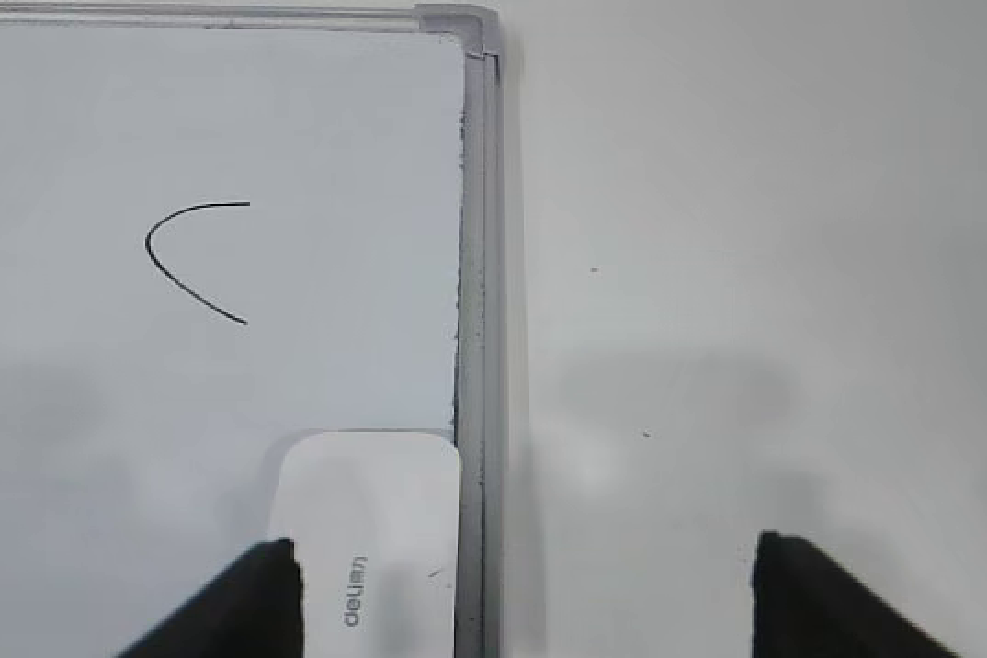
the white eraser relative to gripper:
left by 4.8 cm, down by 11.4 cm, forward by 14.6 cm
